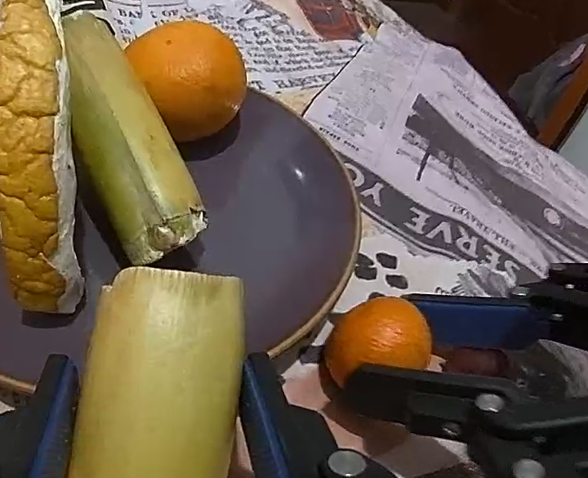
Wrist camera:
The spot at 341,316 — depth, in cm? 19.3 cm
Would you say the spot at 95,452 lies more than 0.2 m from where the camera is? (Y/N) N
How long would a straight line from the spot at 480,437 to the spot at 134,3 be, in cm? 36.8 cm
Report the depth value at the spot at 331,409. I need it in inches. 6.6 in
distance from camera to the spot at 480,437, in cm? 11.8 cm
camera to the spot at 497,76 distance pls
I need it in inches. 73.6 in
